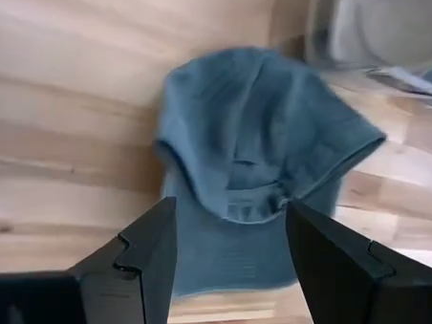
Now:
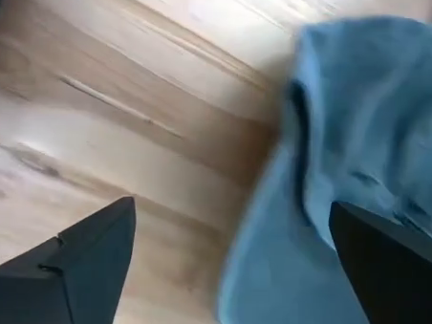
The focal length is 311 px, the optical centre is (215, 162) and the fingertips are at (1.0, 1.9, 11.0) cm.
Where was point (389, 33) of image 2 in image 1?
[234, 62]
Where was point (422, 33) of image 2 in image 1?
[258, 57]
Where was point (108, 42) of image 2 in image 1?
[19, 121]
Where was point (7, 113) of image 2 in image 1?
out of view
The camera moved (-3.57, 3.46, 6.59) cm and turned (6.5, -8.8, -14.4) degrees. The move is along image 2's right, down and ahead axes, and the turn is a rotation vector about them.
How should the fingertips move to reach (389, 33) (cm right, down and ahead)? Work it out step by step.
Match in image 1: (234, 62)
Lens distortion: small
With the camera's turn undone = (234, 62) rotated by (-6.5, 8.8, 14.4) degrees = (301, 111)
Disparity in x = 301 - 389 = -88 px
Pixels from centre = 301 - 215 = 86 px
Depth = (focal length · move right - pixels from centre · move ahead) / disparity = (311 · (-3.57) - 86 · 6.59) / (-88) = (-1110.27 - 566.74) / (-88) = -1677.01 / (-88) = 19.1 cm
Right of the camera = (x - centre x) · depth / focal length = (389 - 215) · 19.1 / 311 = 10.7 cm
Down from the camera = (y - centre y) · depth / focal length = (33 - 162) · 19.1 / 311 = -7.9 cm
From the fingertips = (right, down, depth) - fingertips = (10.7, -7.9, 19.1) - (1.0, 1.9, 11.0) = (9.7, -9.8, 8.1) cm
Is that point where the fingertips would close? no
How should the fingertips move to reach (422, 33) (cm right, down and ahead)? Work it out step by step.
Match in image 1: (258, 57)
Lens distortion: small
With the camera's turn undone = (258, 57) rotated by (-6.5, 8.8, 14.4) degrees = (327, 111)
Disparity in x = 327 - 422 = -95 px
Pixels from centre = 327 - 215 = 112 px
Depth = (focal length · move right - pixels from centre · move ahead) / disparity = (311 · (-3.57) - 112 · 6.59) / (-95) = (-1110.27 - 738.08) / (-95) = -1848.35 / (-95) = 19.5 cm
Right of the camera ≈ 13.2 cm
Down from the camera ≈ -8.2 cm
From the fingertips = (right, down, depth) - fingertips = (13.2, -8.2, 19.5) - (1.0, 1.9, 11.0) = (12.2, -10.1, 8.5) cm
Is that point where the fingertips would close? no
